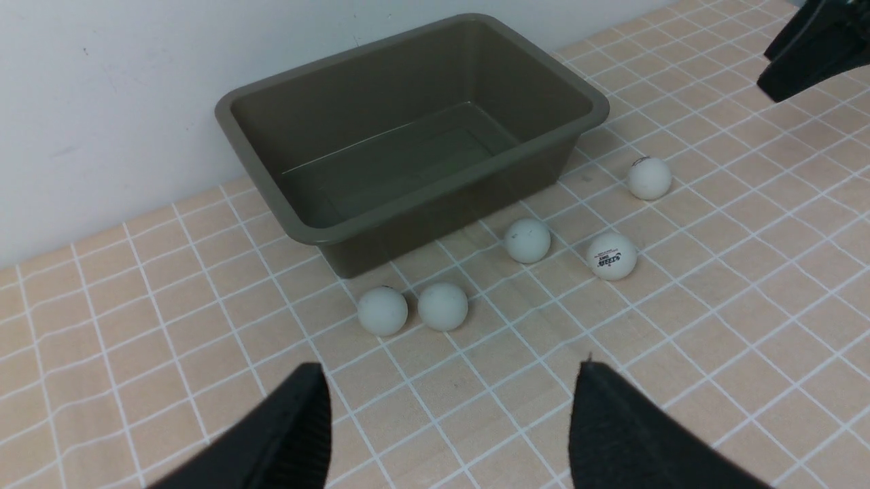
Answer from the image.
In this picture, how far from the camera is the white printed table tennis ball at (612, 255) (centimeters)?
I'd say 49.8 cm.

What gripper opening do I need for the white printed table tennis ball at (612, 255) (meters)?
My estimate is 0.038 m.

